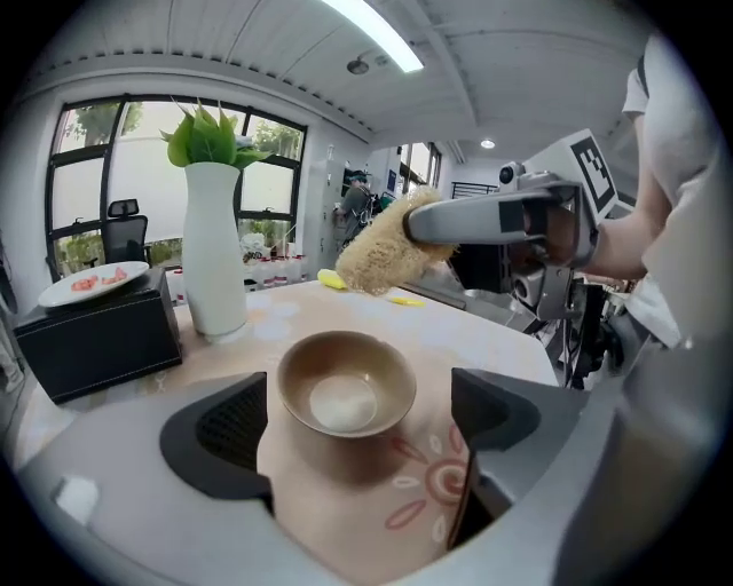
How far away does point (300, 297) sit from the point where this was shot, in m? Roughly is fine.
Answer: approx. 0.38 m
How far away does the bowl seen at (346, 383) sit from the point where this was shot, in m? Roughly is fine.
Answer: approx. 0.17 m
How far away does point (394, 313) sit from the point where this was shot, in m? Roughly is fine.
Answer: approx. 0.36 m
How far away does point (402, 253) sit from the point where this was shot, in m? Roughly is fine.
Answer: approx. 0.12 m
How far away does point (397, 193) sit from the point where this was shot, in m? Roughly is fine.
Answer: approx. 4.31 m
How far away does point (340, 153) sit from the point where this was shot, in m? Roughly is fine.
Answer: approx. 2.54 m
